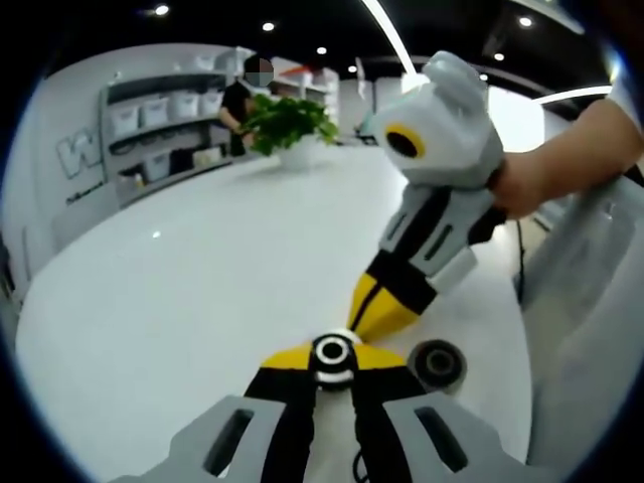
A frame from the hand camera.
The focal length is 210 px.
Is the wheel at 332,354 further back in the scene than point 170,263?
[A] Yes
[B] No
B
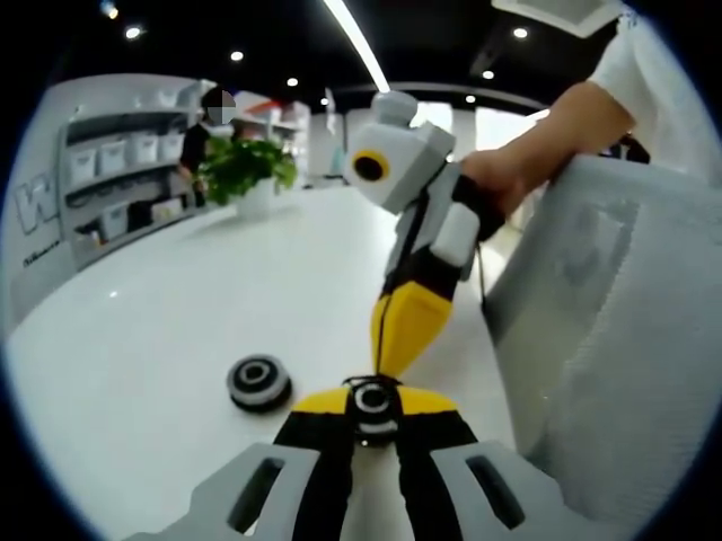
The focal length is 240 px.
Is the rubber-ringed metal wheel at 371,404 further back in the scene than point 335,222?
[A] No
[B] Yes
A
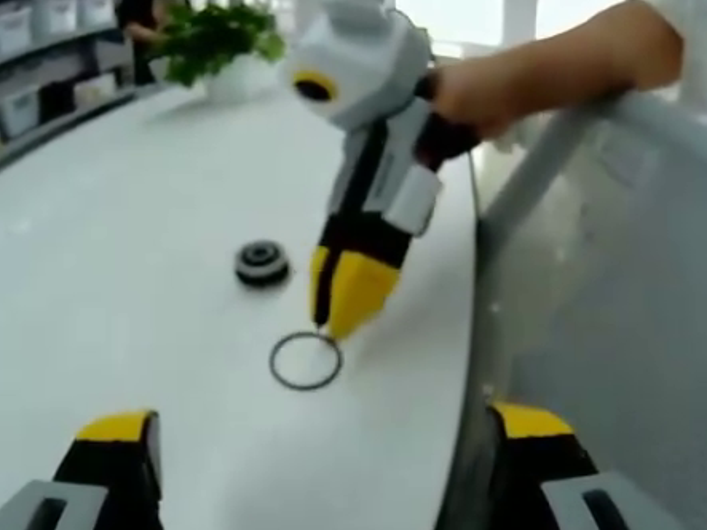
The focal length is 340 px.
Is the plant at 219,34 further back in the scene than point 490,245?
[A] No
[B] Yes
B
